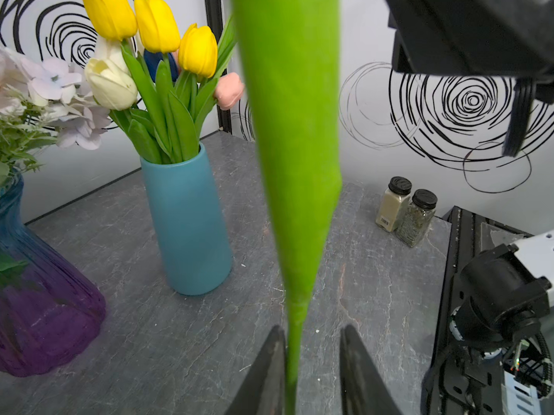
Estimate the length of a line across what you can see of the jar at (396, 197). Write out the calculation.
Real span ≈ 11.0 cm
Endpoints: (383, 228), (405, 178)
Span in the image = √((405 - 383)² + (228 - 178)²) = 55 px
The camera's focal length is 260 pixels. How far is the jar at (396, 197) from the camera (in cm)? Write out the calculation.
Distance = focal length × real span / span in the image = 260 × 11.0 / 55 = 52.0 cm
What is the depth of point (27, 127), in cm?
22.2
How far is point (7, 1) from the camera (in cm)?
40.5
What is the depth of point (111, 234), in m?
0.48
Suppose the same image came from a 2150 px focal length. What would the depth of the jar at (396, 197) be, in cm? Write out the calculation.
Distance = focal length × real span / span in the image = 2150 × 11.0 / 55 = 430.0 cm
